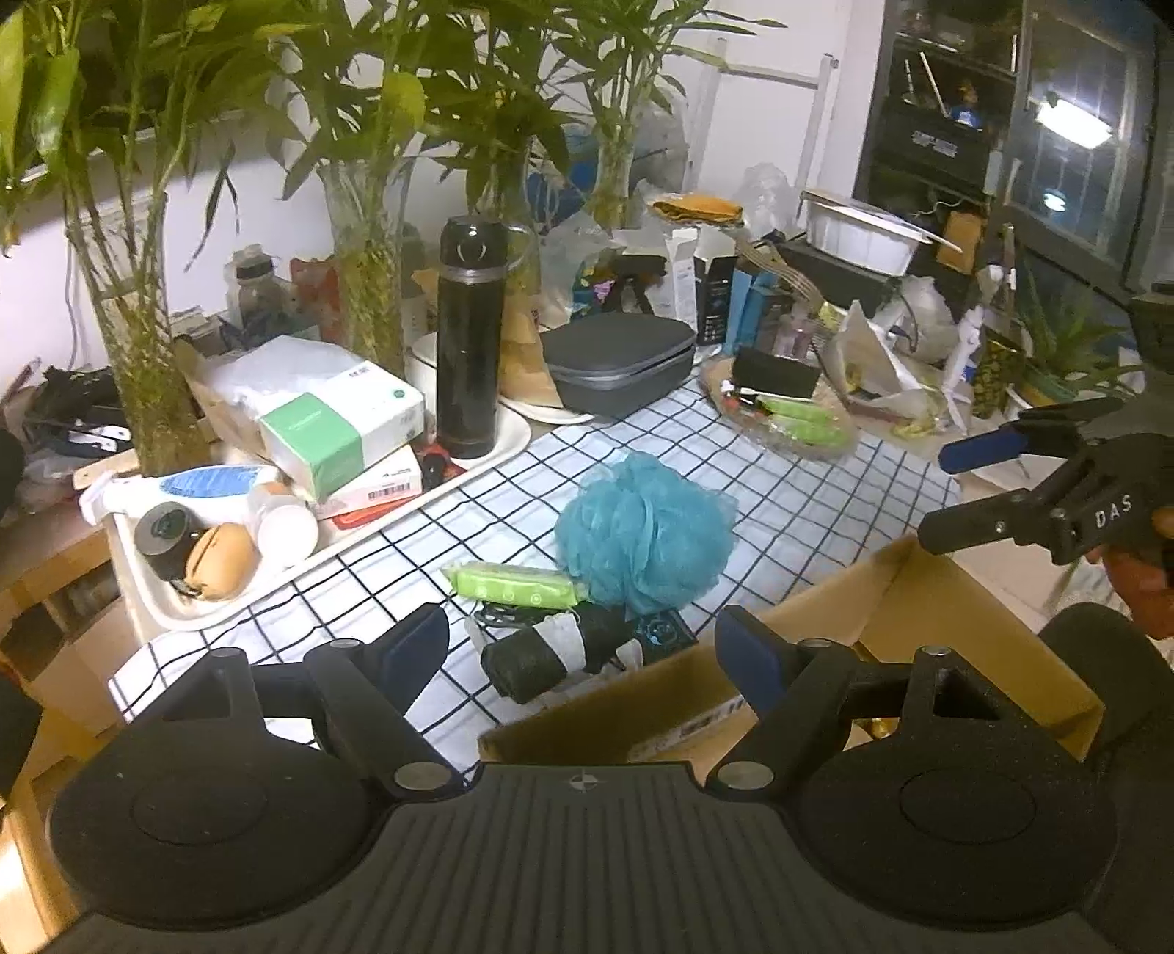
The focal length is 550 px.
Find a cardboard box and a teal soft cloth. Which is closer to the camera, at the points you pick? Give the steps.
Cardboard box: at (348, 422), depth ≈ 43.3 cm
Teal soft cloth: at (642, 534), depth ≈ 37.4 cm
Compare the depths: 37.4 < 43.3
Answer: teal soft cloth
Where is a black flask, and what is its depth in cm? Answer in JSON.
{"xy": [475, 243], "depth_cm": 42.9}
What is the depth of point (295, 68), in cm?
36.8
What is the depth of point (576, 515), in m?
0.397
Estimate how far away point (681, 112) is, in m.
1.229
